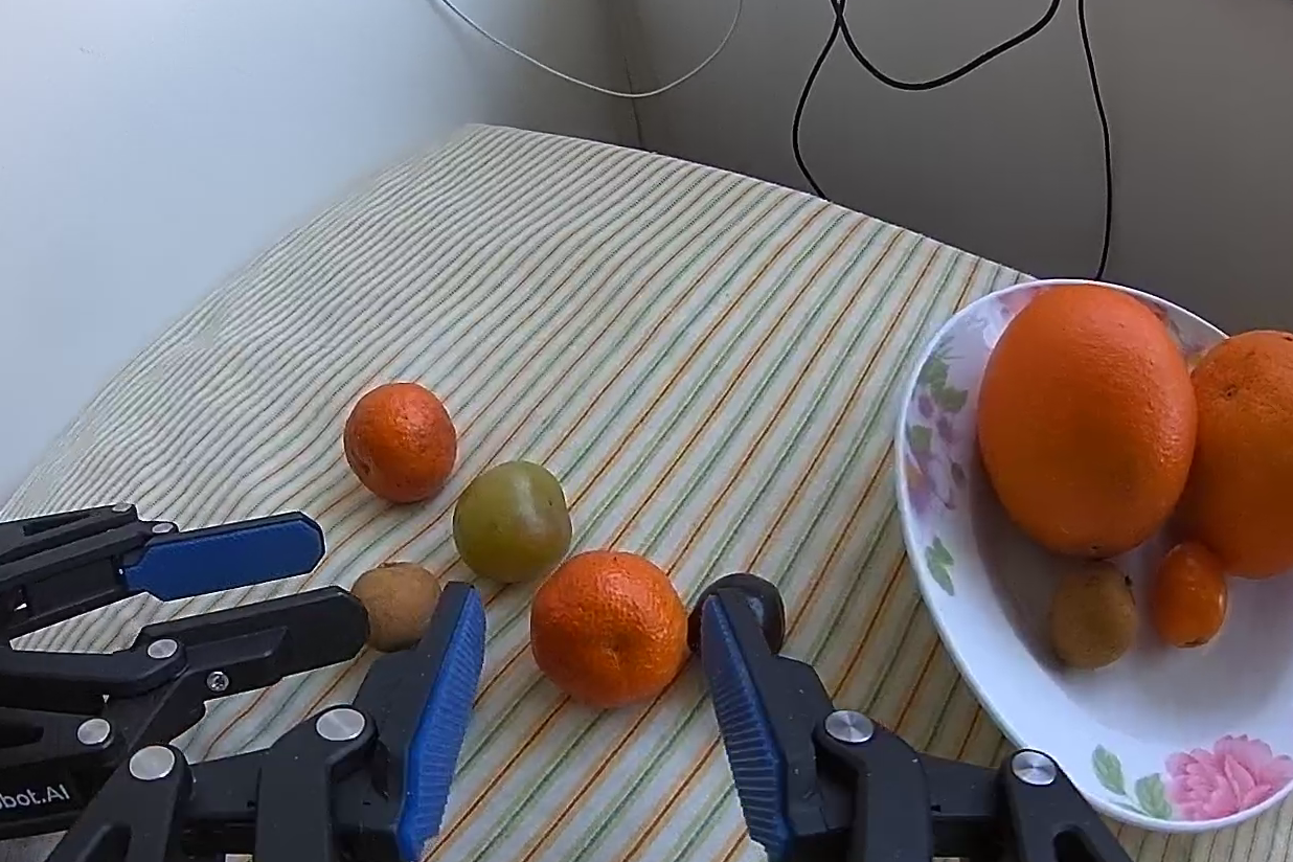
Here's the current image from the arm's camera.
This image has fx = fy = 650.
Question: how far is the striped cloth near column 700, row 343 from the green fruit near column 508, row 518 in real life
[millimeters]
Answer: 102 mm.

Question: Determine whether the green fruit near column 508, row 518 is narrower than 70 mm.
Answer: Yes.

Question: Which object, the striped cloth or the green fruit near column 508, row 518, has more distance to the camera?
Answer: The striped cloth.

